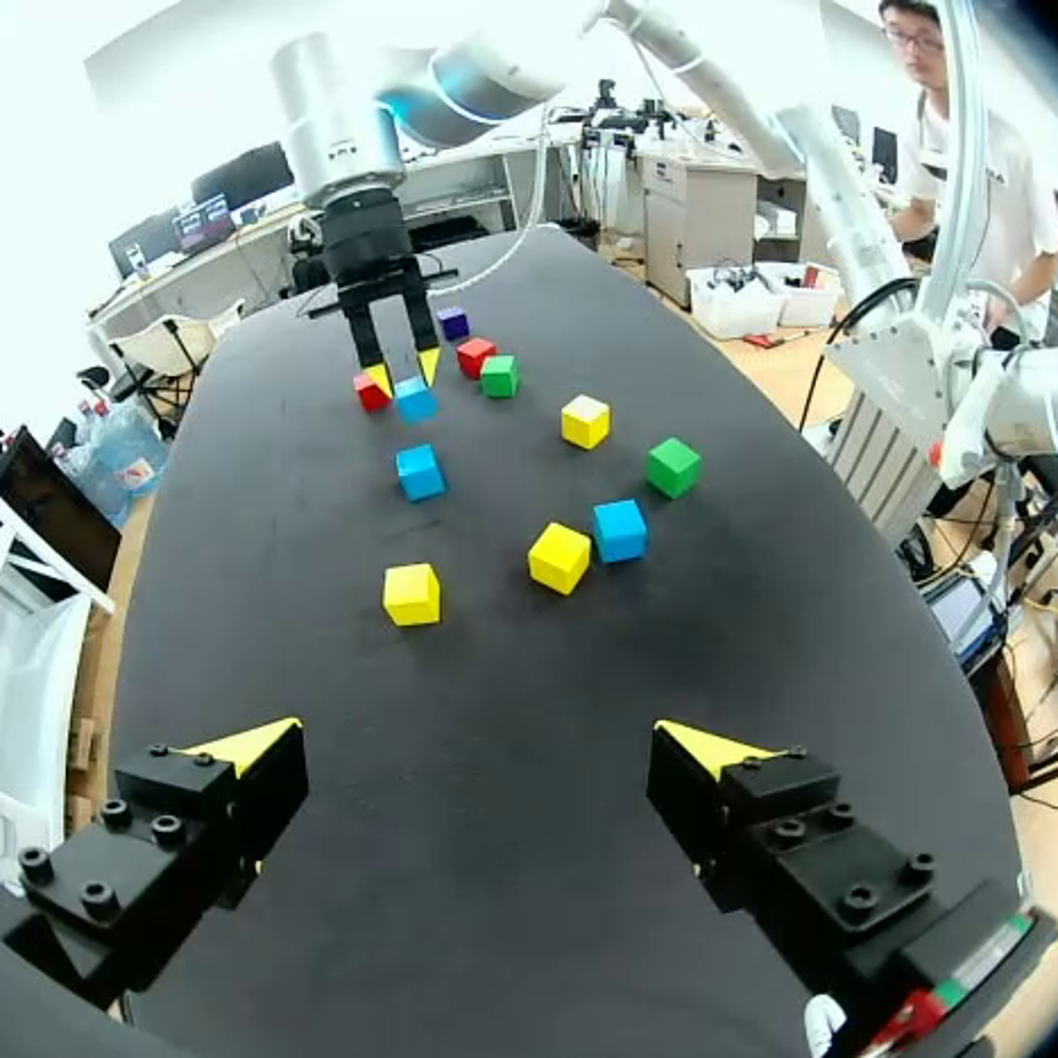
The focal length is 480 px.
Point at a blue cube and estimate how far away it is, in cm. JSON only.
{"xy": [621, 533], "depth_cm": 30.5}
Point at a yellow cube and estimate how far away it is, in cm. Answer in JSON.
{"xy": [560, 549], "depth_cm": 30.6}
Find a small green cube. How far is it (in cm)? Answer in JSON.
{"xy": [501, 372], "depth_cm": 43.5}
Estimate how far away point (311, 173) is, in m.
0.28
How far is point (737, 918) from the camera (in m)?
0.18
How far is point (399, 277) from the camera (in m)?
0.36
